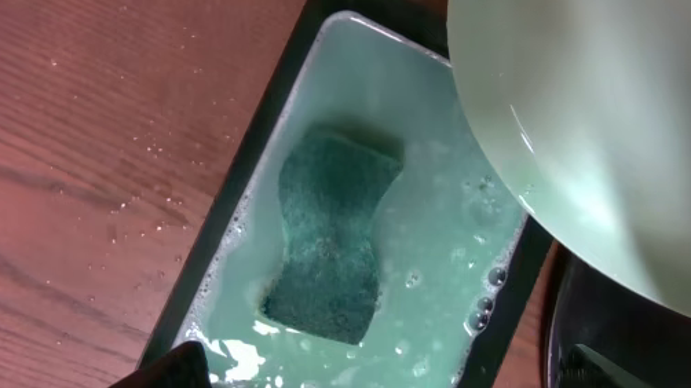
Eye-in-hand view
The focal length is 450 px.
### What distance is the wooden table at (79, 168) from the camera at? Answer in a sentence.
The camera is separated from the wooden table at (79, 168) by 282 millimeters.

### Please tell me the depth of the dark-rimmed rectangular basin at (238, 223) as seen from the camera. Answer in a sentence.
Measured from the camera, the dark-rimmed rectangular basin at (238, 223) is 276 millimeters away.

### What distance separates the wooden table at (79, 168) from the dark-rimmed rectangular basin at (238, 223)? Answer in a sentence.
Taking depth into account, the wooden table at (79, 168) and the dark-rimmed rectangular basin at (238, 223) are 101 millimeters apart.

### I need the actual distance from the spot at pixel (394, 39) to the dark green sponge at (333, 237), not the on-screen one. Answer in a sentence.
The distance separating the spot at pixel (394, 39) and the dark green sponge at (333, 237) is roughly 130 millimeters.

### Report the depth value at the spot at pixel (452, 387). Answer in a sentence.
The distance from the camera to the spot at pixel (452, 387) is 280 millimeters.

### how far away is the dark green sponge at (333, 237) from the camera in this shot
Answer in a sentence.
The dark green sponge at (333, 237) appears at a camera distance of 279 millimeters.

